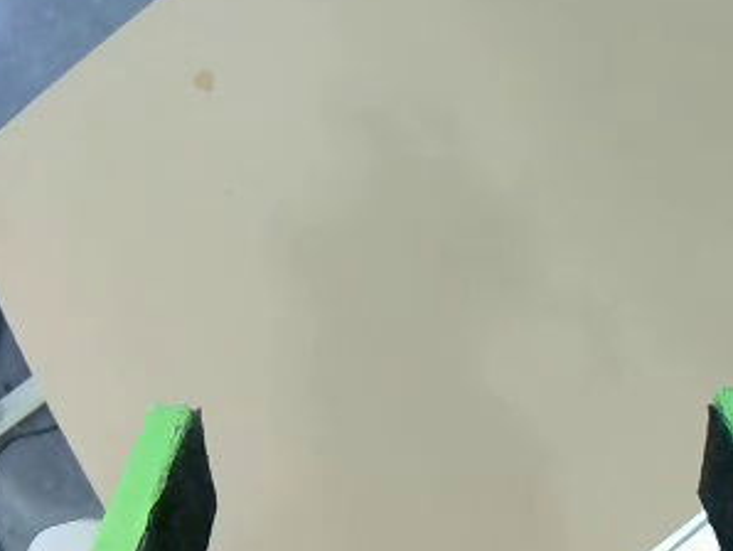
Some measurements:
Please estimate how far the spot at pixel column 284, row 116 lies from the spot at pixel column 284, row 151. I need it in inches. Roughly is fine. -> 1 inch.
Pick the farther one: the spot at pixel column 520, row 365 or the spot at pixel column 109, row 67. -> The spot at pixel column 109, row 67.
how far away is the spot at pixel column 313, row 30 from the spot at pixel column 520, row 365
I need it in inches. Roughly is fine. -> 12 inches.
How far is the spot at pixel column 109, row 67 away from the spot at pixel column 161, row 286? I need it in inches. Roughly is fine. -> 8 inches.
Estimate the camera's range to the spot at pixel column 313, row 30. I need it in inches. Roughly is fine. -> 28 inches.
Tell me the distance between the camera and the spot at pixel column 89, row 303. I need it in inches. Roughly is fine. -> 28 inches.
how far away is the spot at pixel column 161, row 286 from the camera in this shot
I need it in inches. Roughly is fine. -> 27 inches.
